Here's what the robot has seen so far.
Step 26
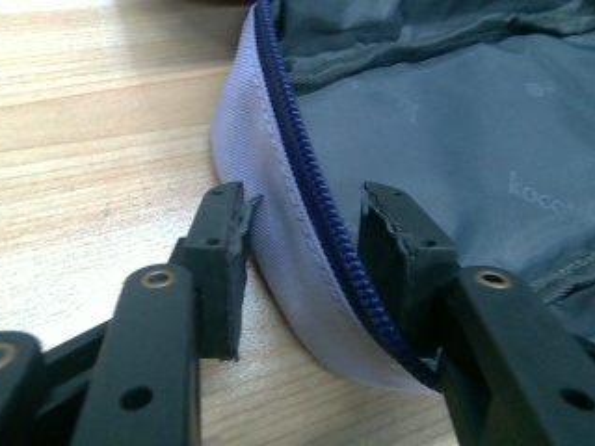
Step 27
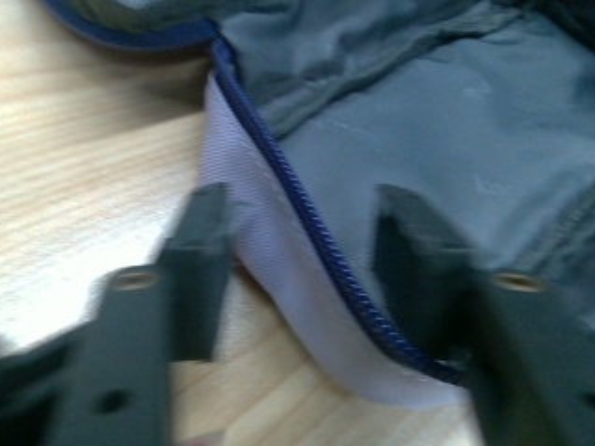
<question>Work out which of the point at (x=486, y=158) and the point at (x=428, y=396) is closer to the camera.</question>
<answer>The point at (x=428, y=396)</answer>
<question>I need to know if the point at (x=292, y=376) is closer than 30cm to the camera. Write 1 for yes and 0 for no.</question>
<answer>1</answer>
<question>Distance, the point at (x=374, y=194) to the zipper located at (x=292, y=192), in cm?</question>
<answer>5.8cm</answer>
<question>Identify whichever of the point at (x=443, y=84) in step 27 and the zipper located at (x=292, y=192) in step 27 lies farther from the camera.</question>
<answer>The point at (x=443, y=84) in step 27</answer>
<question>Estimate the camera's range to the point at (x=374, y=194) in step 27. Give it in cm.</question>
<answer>13.5cm</answer>
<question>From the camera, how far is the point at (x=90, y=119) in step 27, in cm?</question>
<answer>12.5cm</answer>
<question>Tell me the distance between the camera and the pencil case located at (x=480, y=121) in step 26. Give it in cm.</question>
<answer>14.4cm</answer>
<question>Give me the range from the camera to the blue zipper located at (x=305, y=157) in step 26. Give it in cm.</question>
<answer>7.4cm</answer>
